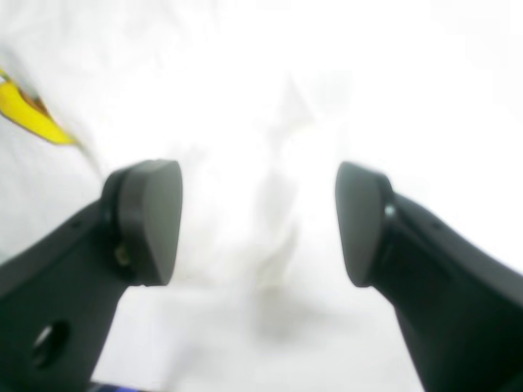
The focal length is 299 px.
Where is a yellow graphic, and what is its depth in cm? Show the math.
Position in the image: (19, 107)
Opposite edges: (14, 123), (35, 97)
Apparent size = √((35 − 14)² + (123 − 97)²) = 33 px
Actual size ≈ 2.2 cm
Distance from the camera = focal length × actual size / apparent size = 299 × 2.2 / 33 = 19.9 cm
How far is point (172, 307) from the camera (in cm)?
19.9
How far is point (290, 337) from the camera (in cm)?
19.2
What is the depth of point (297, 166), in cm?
18.9
